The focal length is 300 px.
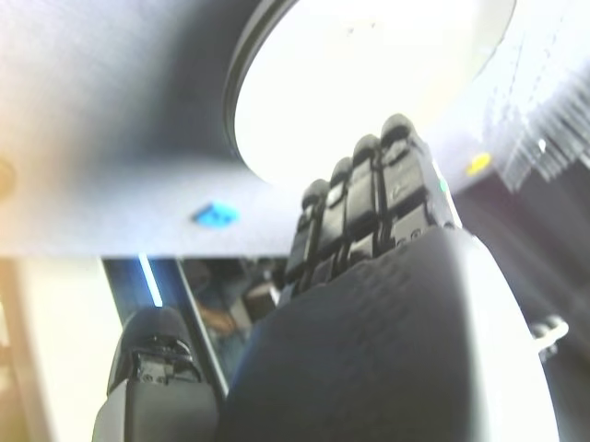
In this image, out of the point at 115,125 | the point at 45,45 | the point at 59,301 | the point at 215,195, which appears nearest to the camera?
the point at 45,45

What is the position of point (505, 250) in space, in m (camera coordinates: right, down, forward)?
(0.561, 0.047, 0.896)

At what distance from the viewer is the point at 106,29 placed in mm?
125

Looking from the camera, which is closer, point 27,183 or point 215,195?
point 27,183

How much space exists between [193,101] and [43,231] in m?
0.146

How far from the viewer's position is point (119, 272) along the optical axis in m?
0.523

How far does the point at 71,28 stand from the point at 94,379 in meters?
0.461

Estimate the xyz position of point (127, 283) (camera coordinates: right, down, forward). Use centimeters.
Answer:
(-32.4, 8.3, 52.3)

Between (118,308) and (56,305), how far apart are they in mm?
81

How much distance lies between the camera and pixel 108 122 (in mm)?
165

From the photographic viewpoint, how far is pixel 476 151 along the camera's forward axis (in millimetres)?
612

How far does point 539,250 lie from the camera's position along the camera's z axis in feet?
2.805

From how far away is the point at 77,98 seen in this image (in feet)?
0.473

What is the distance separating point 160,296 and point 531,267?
0.951 meters

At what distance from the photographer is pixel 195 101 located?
181mm

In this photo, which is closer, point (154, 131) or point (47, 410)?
point (154, 131)

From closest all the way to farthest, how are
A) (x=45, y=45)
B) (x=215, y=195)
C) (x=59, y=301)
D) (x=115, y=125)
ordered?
1. (x=45, y=45)
2. (x=115, y=125)
3. (x=215, y=195)
4. (x=59, y=301)

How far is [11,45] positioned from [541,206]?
1.058 m

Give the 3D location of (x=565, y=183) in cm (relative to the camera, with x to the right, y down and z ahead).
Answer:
(68.6, -14.1, 82.5)

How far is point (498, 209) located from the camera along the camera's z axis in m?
0.906

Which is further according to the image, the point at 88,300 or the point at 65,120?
the point at 88,300

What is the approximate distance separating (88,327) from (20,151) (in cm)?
38.9

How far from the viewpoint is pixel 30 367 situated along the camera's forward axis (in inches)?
14.99
